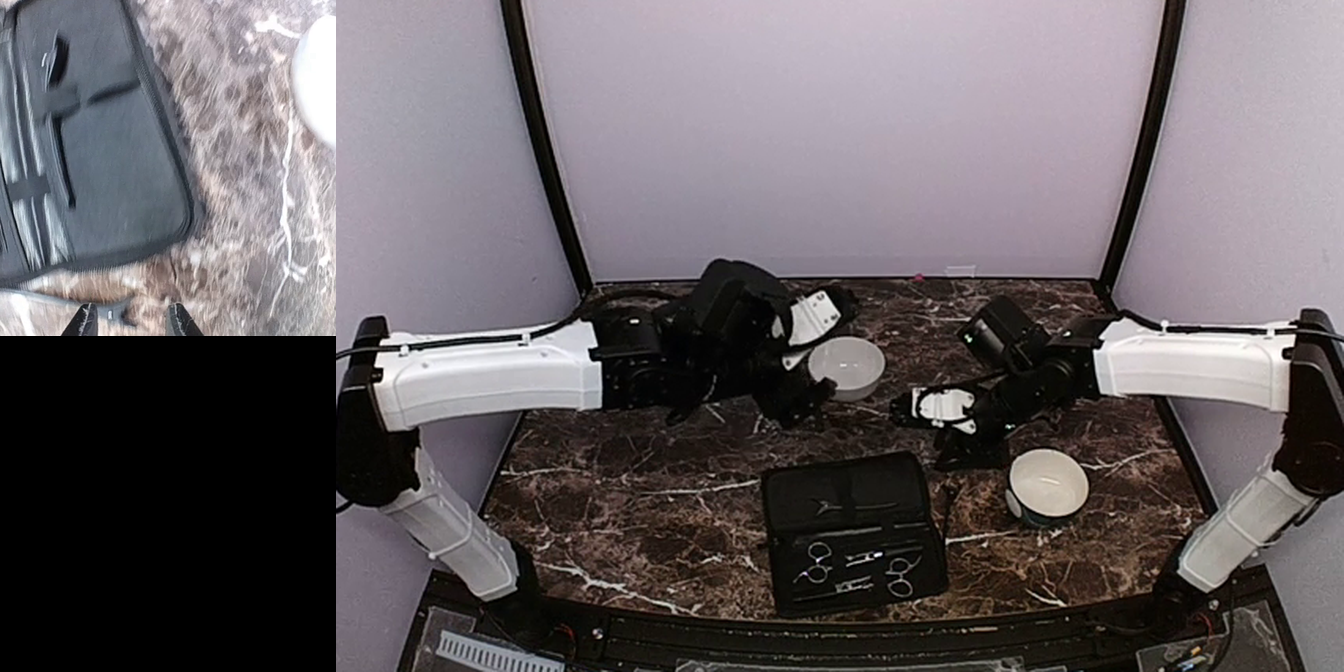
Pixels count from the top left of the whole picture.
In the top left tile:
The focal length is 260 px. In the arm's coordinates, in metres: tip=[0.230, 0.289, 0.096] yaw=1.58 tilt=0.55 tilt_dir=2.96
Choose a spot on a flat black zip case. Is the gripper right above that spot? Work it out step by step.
Flat black zip case: at (111, 151)
Going straight down, the gripper lands at: (118, 268)
Error right in the image ≈ -0.005 m
Error up in the image ≈ 0.080 m
Image right, in the arm's axes = (cos(yaw), sin(yaw)) = (cos(1.58), sin(1.58)) = (-0.009, 1.000)
Image up, in the arm's axes = (-sin(yaw), cos(yaw)) = (-1.000, -0.009)
Move = error right × image right + error up × image up = -0.005 × (-0.009, 1.000) + 0.080 × (-1.000, -0.009) = (-0.080, -0.006) m
Goal = tip + move = (0.230, 0.289) + (-0.080, -0.006) = (0.150, 0.283) m
Length of the move = √((-0.080)² + (-0.006)²) = 0.080 m
Lined up (within 0.02 m)? 0.080 ≥ 0.02, so no
